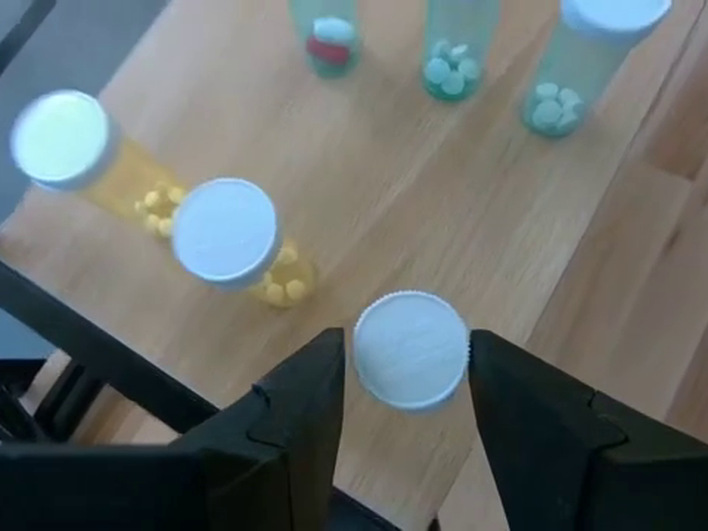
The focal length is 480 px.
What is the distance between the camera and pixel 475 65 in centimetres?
17.5

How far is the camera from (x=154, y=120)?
196 millimetres

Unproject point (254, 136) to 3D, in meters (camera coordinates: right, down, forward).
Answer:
(-0.039, -0.050, 0.189)

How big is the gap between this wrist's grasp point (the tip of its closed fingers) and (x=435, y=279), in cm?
6.4

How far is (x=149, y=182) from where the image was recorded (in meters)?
0.154

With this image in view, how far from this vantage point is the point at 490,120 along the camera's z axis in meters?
0.180

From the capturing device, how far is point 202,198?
0.119 meters

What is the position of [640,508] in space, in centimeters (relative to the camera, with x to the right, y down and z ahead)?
(3.1, 2.6, 5.0)

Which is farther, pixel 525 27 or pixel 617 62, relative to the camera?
pixel 525 27

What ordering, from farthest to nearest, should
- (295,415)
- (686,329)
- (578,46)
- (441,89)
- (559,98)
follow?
(686,329) > (441,89) > (559,98) > (578,46) > (295,415)

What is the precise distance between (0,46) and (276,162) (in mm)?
1738

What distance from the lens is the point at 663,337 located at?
0.291m

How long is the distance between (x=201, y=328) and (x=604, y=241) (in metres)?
0.260

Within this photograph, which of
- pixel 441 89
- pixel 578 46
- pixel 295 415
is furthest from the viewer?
pixel 441 89

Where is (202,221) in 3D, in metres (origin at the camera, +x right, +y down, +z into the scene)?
(-0.037, -0.010, 0.117)

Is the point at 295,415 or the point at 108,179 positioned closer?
the point at 295,415

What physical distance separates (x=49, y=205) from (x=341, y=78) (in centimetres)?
12.6

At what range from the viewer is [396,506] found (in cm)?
15.4

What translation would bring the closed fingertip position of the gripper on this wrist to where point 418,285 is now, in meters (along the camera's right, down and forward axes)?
(0.009, -0.013, 0.060)

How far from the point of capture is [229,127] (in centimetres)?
19.1

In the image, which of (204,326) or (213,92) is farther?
(213,92)

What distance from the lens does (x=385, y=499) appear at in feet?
0.509

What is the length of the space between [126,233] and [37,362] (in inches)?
9.11

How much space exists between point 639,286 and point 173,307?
0.913 feet

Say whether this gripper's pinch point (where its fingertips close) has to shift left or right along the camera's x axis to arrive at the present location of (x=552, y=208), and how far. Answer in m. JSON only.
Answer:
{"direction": "right", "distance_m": 0.057}

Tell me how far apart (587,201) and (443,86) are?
6.8 cm

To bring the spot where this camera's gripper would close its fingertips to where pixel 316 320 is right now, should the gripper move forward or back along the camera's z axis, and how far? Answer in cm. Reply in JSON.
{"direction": "forward", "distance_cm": 6.2}
